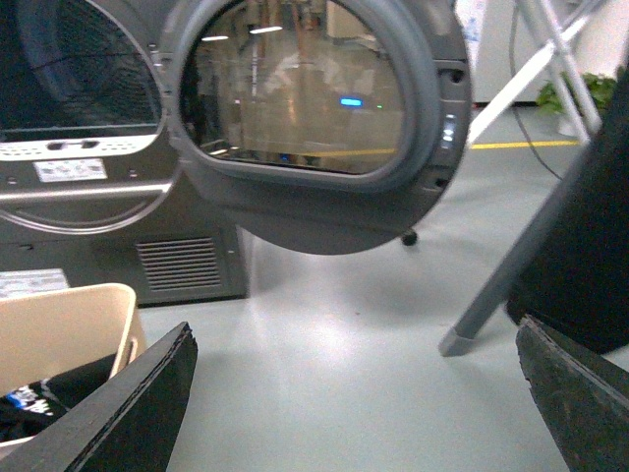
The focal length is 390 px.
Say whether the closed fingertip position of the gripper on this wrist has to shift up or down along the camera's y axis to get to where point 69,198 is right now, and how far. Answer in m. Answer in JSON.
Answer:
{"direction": "up", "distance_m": 0.106}

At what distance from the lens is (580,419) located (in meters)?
0.078

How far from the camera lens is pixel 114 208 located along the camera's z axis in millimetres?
777

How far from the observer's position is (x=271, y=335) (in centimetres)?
84.3

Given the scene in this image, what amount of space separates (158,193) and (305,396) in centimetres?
48.4

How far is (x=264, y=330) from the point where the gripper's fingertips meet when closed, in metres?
0.782

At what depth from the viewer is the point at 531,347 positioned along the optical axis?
9.2 centimetres

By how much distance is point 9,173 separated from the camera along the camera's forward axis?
734 mm

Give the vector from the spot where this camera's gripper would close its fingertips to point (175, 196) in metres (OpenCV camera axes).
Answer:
(-0.283, -0.111, 0.673)

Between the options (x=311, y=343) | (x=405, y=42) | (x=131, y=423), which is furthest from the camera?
(x=311, y=343)

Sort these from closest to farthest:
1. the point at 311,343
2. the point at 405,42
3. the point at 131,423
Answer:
the point at 131,423
the point at 405,42
the point at 311,343

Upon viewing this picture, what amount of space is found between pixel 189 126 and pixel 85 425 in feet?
1.889

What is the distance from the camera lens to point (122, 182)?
30.07 inches

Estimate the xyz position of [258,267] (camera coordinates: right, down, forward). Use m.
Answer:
(-0.151, 0.073, 1.063)

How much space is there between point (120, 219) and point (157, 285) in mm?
171

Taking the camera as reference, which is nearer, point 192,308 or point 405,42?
point 405,42

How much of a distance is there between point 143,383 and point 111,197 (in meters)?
0.788

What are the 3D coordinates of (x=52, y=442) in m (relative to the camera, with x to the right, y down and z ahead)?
(-0.043, 0.033, 0.063)

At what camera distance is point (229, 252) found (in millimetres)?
855

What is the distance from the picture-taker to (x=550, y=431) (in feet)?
0.282

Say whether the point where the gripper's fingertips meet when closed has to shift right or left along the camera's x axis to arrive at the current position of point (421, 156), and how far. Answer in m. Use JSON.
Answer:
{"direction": "right", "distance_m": 0.125}

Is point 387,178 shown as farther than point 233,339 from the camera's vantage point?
No

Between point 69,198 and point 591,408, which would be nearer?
point 591,408

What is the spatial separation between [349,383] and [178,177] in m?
0.516

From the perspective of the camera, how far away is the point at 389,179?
513 millimetres

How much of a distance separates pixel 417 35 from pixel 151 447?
0.475m

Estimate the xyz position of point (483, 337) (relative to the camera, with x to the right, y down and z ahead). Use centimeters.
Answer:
(36.0, 20.7, 83.4)
